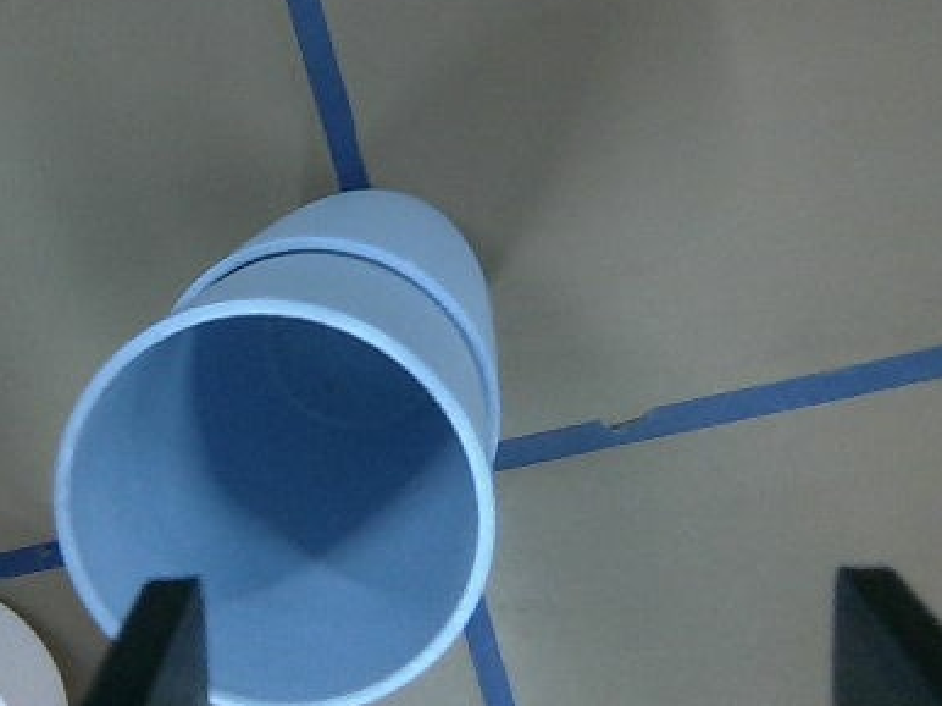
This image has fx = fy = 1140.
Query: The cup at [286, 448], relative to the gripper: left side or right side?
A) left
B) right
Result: A)
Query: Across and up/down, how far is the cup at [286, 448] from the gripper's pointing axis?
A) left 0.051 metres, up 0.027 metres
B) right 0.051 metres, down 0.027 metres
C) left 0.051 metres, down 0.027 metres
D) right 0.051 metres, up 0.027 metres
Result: C)
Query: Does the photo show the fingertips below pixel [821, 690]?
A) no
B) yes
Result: A)
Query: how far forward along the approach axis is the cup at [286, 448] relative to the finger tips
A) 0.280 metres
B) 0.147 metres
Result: B)
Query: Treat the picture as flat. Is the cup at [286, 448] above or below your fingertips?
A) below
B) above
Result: B)
